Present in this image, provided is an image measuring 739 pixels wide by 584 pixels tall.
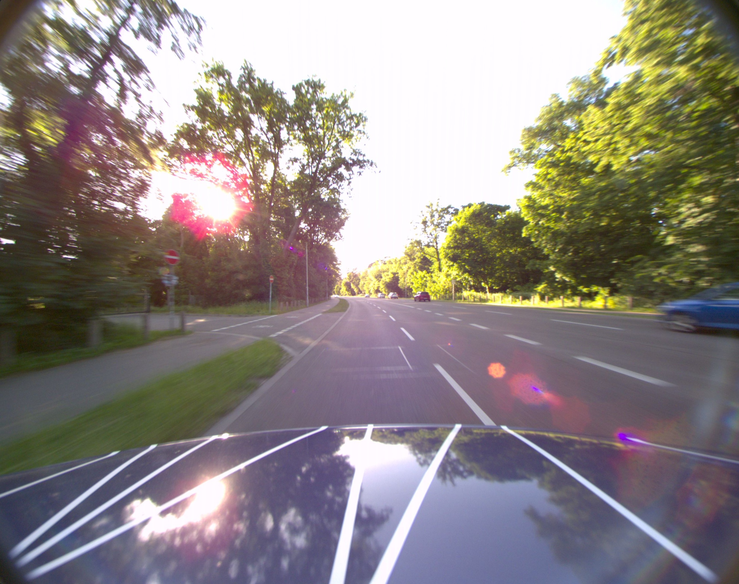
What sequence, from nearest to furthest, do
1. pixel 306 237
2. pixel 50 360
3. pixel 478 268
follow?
pixel 50 360
pixel 306 237
pixel 478 268

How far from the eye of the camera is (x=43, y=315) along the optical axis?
6.29m

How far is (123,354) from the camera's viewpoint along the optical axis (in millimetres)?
7264

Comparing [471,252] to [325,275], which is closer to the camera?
[471,252]

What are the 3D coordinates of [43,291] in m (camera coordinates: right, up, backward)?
(-7.94, 0.09, -6.29)

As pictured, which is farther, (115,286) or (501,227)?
(501,227)

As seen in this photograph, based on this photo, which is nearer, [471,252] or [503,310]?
[503,310]

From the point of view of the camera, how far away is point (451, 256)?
3318 cm

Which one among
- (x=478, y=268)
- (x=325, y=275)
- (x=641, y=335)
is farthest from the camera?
(x=325, y=275)

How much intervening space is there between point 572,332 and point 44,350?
50.7 feet

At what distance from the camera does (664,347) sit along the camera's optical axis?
643 centimetres

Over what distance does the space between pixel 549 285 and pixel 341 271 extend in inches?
2434

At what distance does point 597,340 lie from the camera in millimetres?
7563

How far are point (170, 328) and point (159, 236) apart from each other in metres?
4.67

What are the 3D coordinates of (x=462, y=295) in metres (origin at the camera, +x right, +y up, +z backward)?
(14.36, -0.07, -40.83)

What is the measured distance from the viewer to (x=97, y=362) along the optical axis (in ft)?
21.4

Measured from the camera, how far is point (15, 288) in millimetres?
5411

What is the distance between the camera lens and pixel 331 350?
7871mm

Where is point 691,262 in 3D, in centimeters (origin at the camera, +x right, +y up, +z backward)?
(1555, 158, -1260)

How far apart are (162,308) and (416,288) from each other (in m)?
51.2

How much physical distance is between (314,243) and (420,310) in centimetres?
3359

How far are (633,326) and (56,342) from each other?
1765 centimetres

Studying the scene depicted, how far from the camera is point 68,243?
6.21 meters
